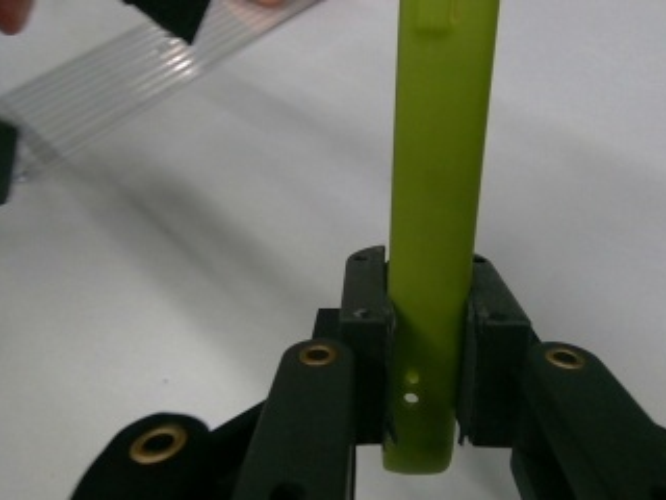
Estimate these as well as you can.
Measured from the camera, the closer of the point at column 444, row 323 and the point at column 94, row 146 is the point at column 444, row 323.
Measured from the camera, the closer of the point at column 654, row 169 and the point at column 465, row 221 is the point at column 465, row 221.
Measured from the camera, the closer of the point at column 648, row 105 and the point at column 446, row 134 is the point at column 446, row 134.
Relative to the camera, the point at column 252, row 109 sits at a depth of 26 centimeters.
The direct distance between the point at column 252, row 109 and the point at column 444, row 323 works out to 21 centimeters.
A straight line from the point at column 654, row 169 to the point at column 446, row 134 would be 17 centimeters long.
